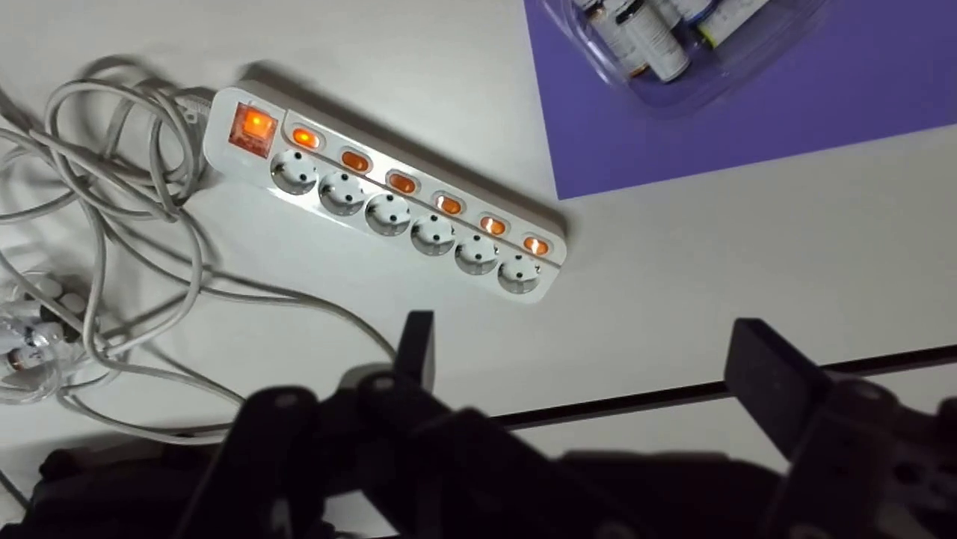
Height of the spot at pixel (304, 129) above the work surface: 36 mm
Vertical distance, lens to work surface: 474 mm
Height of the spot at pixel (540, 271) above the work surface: 38 mm
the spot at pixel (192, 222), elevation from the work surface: 0 mm
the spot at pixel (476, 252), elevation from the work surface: 29 mm
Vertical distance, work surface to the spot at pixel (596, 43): 18 mm
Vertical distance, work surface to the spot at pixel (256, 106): 38 mm
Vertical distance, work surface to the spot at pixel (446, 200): 33 mm
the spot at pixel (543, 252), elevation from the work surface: 36 mm
